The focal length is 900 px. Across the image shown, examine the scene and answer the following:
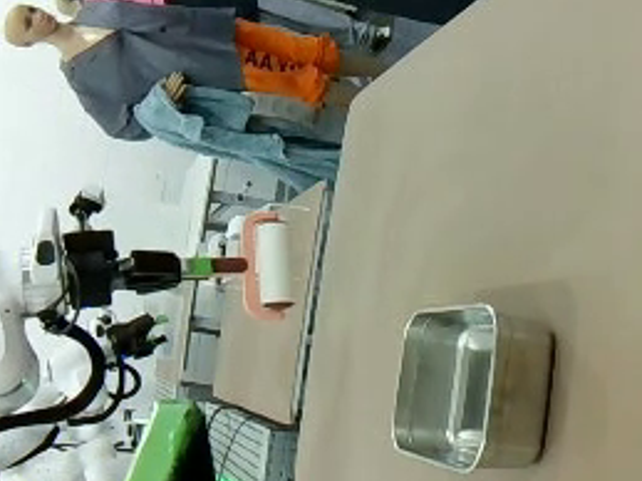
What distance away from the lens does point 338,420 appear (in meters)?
1.12

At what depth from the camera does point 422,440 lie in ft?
2.54

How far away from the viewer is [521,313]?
71.3 cm

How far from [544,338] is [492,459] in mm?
97

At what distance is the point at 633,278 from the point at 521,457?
15.9cm

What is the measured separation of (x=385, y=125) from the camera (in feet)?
3.78

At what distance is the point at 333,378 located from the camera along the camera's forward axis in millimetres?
1164

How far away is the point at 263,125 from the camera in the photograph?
143.44 inches

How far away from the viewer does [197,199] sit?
502.8cm

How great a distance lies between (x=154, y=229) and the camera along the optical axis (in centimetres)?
497.5

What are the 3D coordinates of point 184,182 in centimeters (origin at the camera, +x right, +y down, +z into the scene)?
(-77.4, -32.0, 504.3)

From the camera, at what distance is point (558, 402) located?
0.63 metres

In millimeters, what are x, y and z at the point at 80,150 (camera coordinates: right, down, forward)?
(-1346, -483, 4882)

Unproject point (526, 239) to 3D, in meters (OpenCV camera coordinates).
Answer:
(0.168, 0.000, 0.724)

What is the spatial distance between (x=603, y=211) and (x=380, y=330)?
44.3 centimetres
